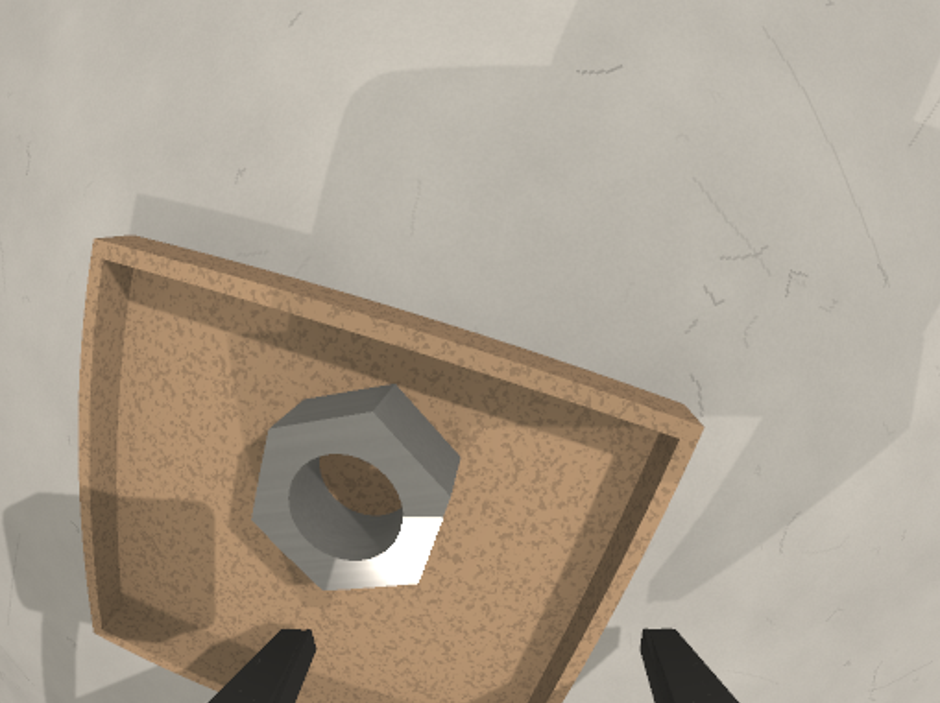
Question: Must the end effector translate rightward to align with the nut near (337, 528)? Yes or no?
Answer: no

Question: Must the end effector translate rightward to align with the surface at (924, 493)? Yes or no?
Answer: yes

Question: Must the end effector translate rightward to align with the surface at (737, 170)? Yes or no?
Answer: yes

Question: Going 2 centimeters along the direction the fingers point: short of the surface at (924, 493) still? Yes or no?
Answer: no

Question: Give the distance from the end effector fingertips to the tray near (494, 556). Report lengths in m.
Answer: 0.023 meters

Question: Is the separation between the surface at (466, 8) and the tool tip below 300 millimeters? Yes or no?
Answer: yes

